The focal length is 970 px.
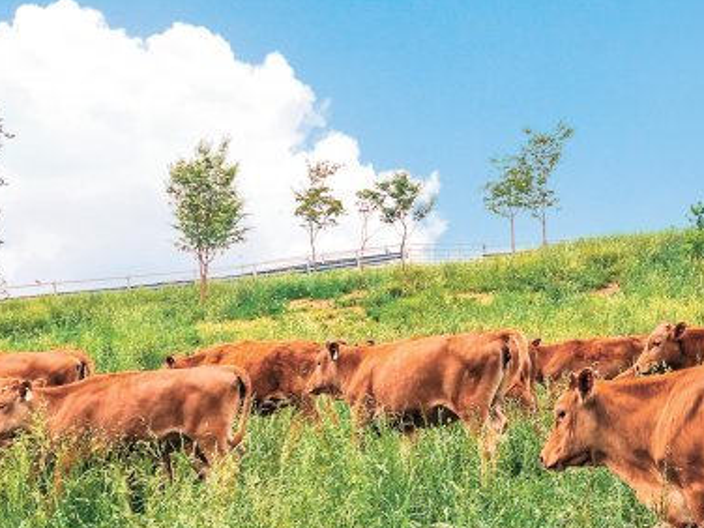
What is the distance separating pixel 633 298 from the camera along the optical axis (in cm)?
2529

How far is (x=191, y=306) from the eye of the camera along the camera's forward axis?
3607 cm

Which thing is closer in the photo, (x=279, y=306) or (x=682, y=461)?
(x=682, y=461)

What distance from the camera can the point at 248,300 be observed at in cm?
3483

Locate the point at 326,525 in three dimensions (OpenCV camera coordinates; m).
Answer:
(-0.17, 1.83, 6.84)

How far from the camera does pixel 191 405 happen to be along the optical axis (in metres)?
10.6

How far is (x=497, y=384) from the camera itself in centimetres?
1191

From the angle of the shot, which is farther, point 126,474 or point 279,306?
point 279,306

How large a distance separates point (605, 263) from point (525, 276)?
2995 mm

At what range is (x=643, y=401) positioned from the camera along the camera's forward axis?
7284 mm

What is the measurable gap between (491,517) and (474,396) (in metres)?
4.39

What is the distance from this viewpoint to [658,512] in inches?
258

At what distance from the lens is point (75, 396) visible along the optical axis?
427 inches

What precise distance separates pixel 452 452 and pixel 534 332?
36.5 ft

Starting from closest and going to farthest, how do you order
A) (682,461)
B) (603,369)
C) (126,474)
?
(682,461) → (126,474) → (603,369)

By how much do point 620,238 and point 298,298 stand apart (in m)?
14.3

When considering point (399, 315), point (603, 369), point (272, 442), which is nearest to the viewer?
point (272, 442)

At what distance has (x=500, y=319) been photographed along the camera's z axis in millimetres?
24865

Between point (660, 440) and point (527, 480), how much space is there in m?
2.43

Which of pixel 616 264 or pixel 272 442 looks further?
pixel 616 264

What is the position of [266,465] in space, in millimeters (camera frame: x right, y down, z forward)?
(-824, 2001, 9751)

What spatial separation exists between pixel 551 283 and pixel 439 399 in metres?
19.9

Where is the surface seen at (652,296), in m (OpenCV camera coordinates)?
(8.19, 0.90, 25.55)
